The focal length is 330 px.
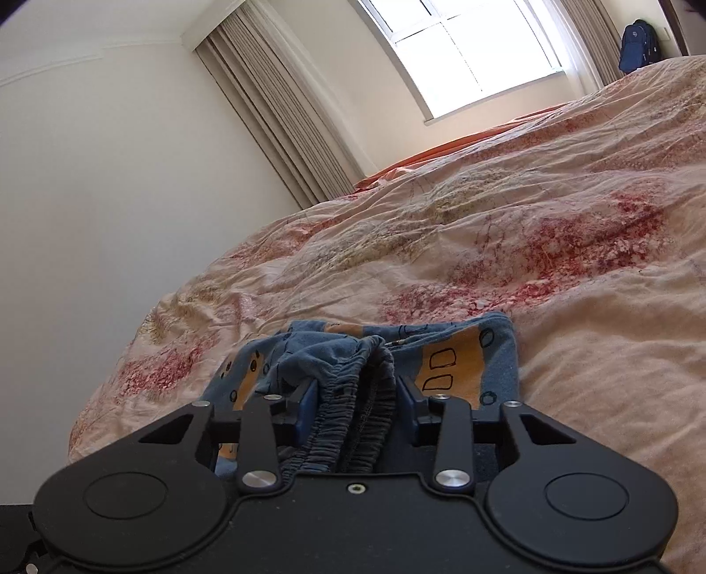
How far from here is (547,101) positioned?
1.875m

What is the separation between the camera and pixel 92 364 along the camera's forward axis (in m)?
1.120

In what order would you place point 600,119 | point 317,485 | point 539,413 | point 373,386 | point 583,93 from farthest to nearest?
point 583,93
point 600,119
point 373,386
point 539,413
point 317,485

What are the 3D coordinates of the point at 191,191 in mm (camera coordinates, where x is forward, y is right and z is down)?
(1883, -1088, -738)

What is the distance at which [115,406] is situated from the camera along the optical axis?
408 millimetres

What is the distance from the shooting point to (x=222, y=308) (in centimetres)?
51.1

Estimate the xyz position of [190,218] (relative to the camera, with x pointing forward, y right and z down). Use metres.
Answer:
(1.835, -1.045, -0.534)

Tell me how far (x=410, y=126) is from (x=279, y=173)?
3.950ft

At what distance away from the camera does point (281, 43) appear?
2007 millimetres

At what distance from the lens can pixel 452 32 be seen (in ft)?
7.321

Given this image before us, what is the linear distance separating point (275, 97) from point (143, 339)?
2.491m

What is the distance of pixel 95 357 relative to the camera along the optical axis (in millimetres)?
1140

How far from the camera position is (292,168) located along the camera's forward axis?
2670 mm

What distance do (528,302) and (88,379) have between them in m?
1.616

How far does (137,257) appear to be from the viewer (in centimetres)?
146.2

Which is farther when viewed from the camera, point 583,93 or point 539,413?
point 583,93

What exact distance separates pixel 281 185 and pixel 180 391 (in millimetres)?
2661

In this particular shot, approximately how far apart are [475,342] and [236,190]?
2.457 m

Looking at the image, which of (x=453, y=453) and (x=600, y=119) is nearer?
(x=453, y=453)

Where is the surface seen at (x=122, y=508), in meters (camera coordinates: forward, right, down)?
(0.039, -0.042, 0.036)

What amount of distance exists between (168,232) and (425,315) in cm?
189.0

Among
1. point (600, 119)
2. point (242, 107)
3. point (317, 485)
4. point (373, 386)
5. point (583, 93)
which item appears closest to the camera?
point (317, 485)
